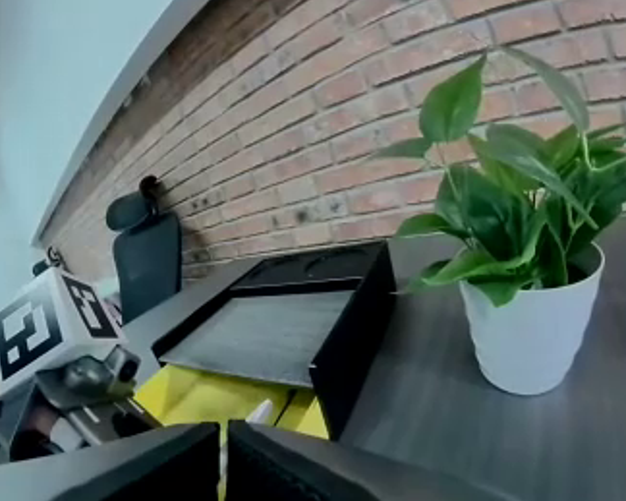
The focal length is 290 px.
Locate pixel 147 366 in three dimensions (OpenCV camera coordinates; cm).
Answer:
(-24.4, 17.9, 37.3)

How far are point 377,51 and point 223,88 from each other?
388 millimetres

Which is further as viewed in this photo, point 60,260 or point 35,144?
point 60,260

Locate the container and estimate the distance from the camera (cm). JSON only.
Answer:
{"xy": [184, 399], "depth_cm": 27.0}

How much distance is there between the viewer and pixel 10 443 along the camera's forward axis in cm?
8.1

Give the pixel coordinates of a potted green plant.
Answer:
(532,246)

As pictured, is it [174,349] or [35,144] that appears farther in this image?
[35,144]

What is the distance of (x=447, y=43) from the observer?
0.442 meters

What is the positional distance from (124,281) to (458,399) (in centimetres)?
116.8

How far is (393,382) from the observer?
25.6 centimetres

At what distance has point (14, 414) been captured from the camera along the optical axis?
0.290ft

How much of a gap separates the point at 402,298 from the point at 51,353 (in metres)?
0.378

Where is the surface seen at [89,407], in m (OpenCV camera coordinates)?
(-0.127, 0.094, 0.123)

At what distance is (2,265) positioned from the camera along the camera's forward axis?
226.6cm

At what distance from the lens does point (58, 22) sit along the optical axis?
2.173 ft

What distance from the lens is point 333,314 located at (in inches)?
10.90

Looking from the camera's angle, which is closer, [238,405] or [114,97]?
[238,405]

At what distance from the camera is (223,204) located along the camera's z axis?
2.739ft

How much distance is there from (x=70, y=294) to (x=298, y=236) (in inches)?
24.56
